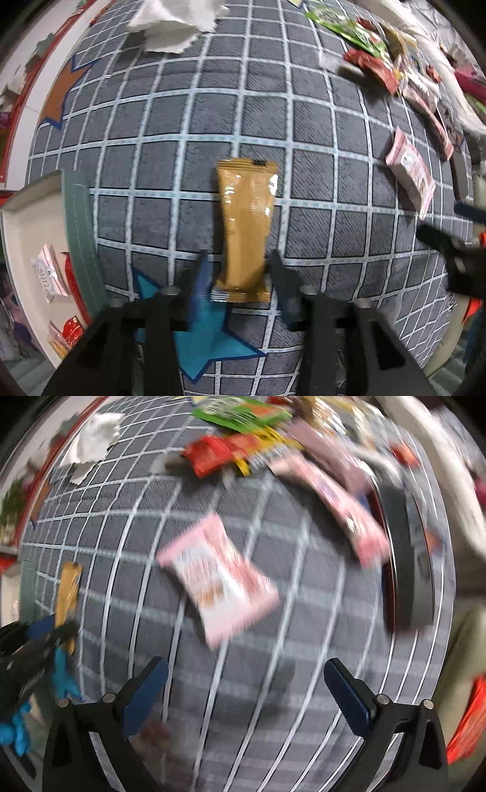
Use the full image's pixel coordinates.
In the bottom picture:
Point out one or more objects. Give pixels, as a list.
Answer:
- pink snack packet [217,578]

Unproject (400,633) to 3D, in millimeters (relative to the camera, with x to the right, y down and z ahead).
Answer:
(178, 32, 158)

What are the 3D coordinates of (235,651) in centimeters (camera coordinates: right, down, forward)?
(-0.8, 4.2, 16.5)

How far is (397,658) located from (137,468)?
39.7 cm

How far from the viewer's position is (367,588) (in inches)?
6.30

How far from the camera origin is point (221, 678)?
0.165m

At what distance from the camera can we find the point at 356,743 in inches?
6.30

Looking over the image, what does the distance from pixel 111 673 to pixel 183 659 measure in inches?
4.06

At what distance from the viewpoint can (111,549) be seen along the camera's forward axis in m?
0.165

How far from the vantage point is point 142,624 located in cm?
16.6

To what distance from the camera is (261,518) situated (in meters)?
0.162

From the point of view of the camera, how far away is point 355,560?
160 millimetres

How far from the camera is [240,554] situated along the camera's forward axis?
0.162m

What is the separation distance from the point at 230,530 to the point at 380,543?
0.151 m

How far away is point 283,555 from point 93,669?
0.259 meters
